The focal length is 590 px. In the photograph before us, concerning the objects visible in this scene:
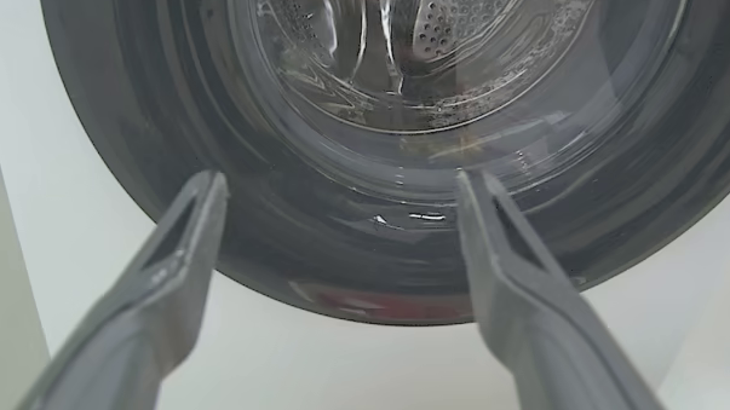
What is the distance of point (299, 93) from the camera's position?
16.24 inches

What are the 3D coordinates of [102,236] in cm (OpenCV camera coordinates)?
(-19.2, 2.3, 42.4)

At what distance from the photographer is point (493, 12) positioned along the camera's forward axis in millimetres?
420

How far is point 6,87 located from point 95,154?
67 millimetres

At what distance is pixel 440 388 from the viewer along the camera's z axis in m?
0.593

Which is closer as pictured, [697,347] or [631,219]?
[631,219]

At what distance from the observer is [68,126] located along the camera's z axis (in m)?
0.371

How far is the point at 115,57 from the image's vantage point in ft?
1.097

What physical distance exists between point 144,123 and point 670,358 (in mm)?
568

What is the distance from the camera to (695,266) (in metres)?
0.547

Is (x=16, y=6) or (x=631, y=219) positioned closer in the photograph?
(x=16, y=6)

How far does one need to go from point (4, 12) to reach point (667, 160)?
45.8cm

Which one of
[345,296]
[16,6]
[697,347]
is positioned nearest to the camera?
[16,6]

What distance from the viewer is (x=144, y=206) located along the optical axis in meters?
0.398

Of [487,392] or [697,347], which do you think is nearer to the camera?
[487,392]

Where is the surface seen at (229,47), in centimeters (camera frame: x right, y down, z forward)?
(-8.5, -9.9, 36.3)

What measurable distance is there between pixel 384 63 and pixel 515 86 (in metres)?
0.104

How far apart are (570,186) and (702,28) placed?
0.141 metres

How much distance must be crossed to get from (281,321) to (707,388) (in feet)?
2.085

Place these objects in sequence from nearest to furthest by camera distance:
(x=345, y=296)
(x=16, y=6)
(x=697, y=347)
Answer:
(x=16, y=6) → (x=345, y=296) → (x=697, y=347)

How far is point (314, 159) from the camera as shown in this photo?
16.76 inches

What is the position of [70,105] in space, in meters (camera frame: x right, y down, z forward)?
(-0.188, -0.063, 0.363)

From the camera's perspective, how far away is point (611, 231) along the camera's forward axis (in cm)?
46.7
